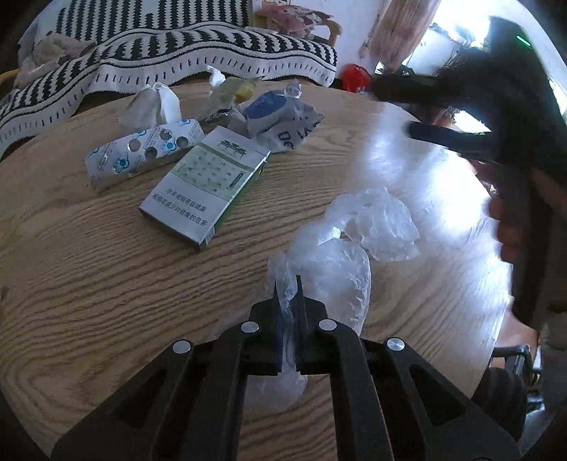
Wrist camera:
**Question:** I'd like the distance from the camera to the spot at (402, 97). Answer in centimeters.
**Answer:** 9.1

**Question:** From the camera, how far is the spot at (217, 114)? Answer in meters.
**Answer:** 0.177

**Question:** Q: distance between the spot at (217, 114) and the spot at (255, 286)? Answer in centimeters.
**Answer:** 15.7

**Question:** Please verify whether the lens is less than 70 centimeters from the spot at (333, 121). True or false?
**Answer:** True.

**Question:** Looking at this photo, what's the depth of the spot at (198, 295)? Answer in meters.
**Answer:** 0.118

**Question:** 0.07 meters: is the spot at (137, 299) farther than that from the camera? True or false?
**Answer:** True.

